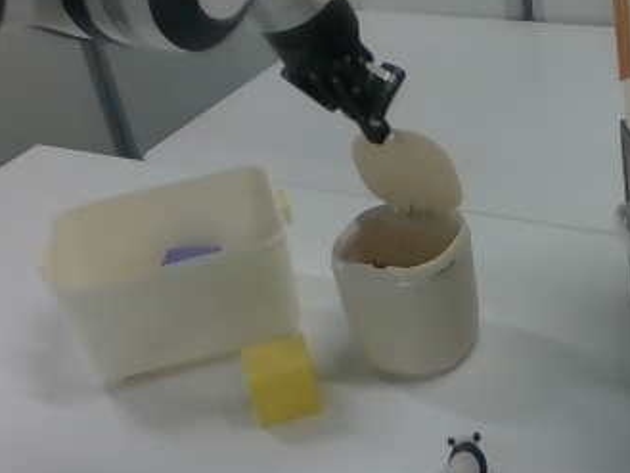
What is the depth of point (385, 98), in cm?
99.4
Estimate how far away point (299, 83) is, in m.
1.042
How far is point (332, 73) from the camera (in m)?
0.989
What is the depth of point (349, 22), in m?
0.955
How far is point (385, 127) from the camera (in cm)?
106.9
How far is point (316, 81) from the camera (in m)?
1.008
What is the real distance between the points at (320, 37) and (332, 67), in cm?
5.7
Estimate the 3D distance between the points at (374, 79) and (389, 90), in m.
0.019
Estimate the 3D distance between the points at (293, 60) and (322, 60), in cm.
2.4
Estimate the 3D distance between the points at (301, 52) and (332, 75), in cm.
4.7
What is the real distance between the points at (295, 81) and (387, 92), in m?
0.107
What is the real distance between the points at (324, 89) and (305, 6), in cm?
12.3
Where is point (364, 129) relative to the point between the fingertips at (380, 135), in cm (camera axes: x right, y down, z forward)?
-1.2, -0.3, -1.9
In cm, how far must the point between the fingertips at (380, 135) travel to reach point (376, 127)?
2.4
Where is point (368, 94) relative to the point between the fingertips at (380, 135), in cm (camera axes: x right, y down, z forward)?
-0.7, -3.1, -3.9
